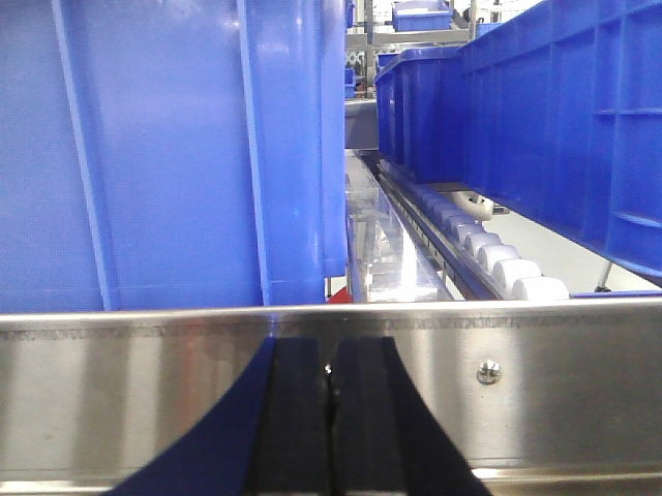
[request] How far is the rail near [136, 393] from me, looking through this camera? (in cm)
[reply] about 21.9cm
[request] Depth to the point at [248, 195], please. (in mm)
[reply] about 226mm
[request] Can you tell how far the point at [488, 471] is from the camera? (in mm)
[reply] about 213mm
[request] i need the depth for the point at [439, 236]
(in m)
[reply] about 0.477m
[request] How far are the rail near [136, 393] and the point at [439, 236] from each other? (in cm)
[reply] about 32.6cm
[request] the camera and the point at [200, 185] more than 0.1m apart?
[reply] yes
